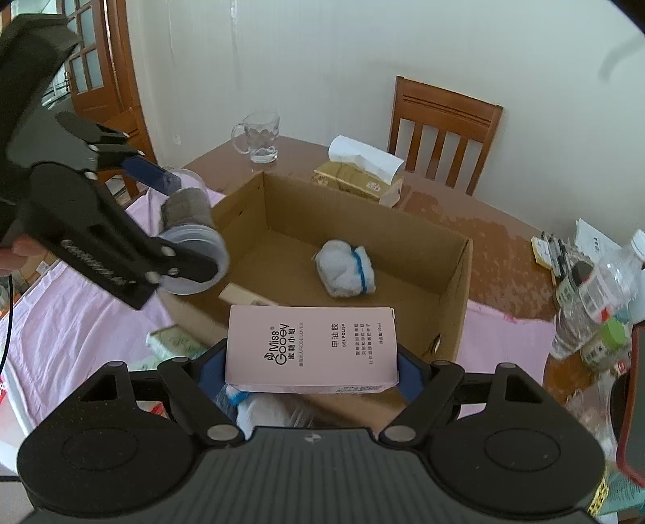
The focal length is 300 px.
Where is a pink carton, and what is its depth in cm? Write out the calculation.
Pixel: (278, 350)
Edge pixels: (227, 348), (396, 351)
Size in pixels = √((396 - 227)² + (351 - 348)²) = 169 px
Actual size ≈ 7.1 cm
Distance = focal length × actual size / size in pixels = 300 × 7.1 / 169 = 12.6 cm
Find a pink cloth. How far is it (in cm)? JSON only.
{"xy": [70, 328], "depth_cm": 32.8}
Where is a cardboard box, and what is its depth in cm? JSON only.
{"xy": [274, 224], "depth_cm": 45.0}
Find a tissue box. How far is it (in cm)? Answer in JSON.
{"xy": [346, 177], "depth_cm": 47.9}
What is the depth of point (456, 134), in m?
0.88
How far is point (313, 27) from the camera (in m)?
0.87
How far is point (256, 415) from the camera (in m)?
0.21
